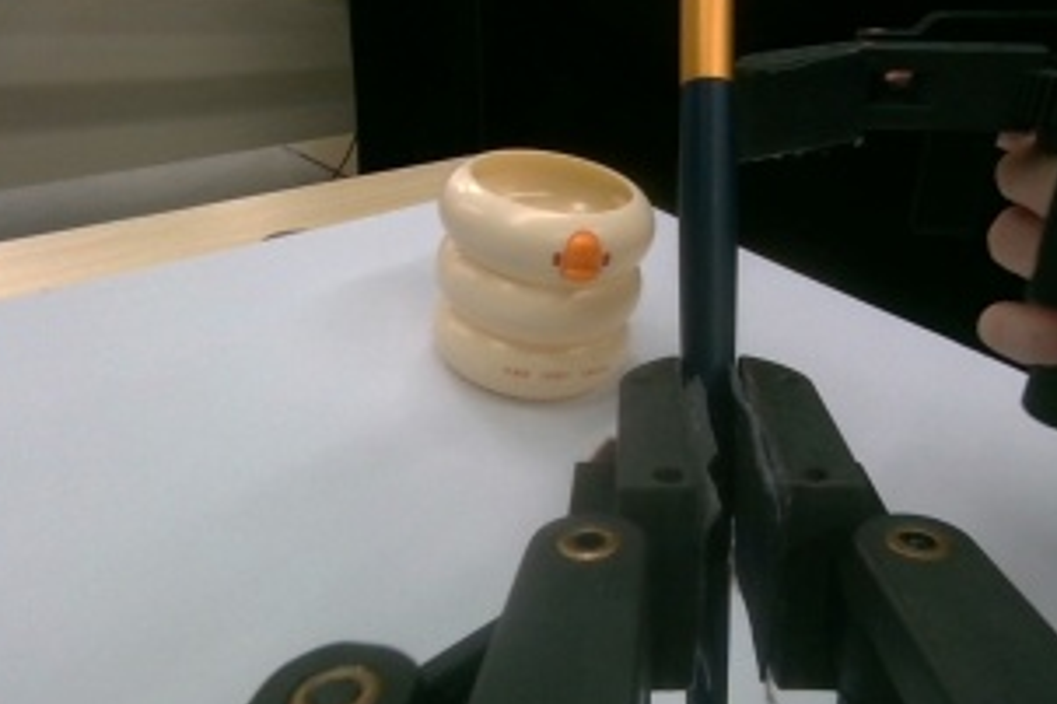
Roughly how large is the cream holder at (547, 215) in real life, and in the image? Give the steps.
True size ≈ 12.8 cm
Edge pixels: (540, 398), (547, 153)
Size in pixels = sqrt((547 - 540)^2 + (398 - 153)^2) = 245 px
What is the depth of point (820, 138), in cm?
19.3
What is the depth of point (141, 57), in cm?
134.7
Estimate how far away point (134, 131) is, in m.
1.392
